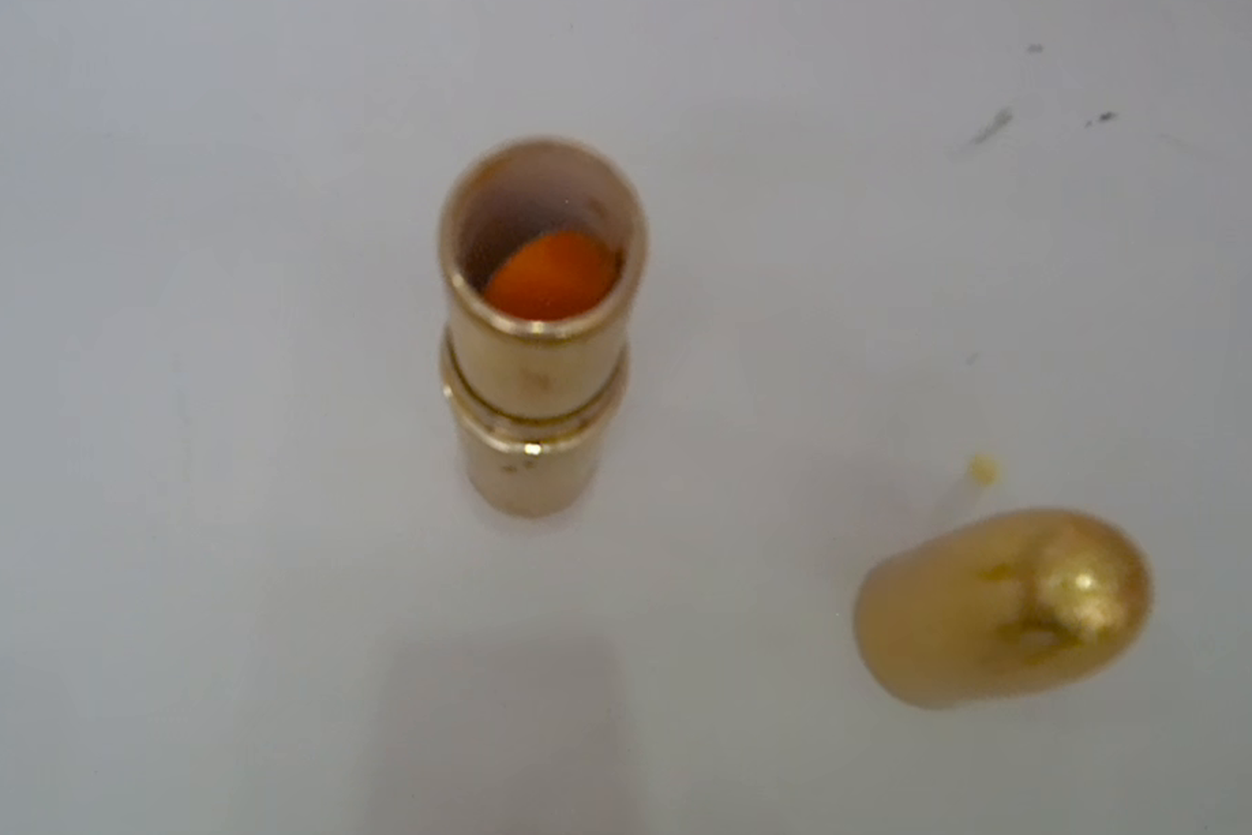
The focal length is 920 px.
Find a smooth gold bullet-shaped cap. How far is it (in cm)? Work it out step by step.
Position in the image: (1007, 606)
Edges: (982, 520), (1025, 692)
Span in pixels = sqrt((1025 - 982)^2 + (692 - 520)^2) = 177 px
Real span ≈ 1.8 cm
Distance from the camera = focal length * real span / span in pixels = 920 * 1.8 / 177 = 9.4 cm
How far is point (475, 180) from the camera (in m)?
0.073
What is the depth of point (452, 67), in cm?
14.4
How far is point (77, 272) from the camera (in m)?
0.136
